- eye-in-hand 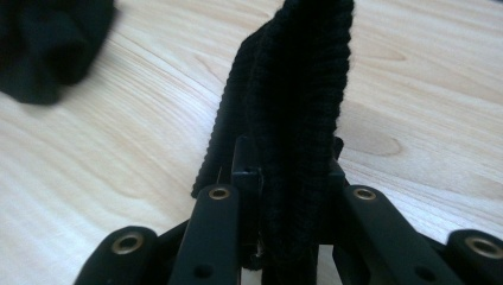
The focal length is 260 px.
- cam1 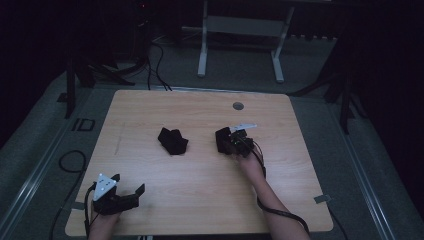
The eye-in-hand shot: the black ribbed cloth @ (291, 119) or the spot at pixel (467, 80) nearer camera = black ribbed cloth @ (291, 119)
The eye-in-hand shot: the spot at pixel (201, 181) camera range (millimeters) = 111
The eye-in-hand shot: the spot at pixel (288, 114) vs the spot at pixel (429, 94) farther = spot at pixel (429, 94)
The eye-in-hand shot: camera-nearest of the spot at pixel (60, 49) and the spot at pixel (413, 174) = spot at pixel (413, 174)
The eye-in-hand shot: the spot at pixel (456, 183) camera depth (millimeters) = 126
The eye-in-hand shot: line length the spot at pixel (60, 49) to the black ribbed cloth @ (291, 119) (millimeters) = 151
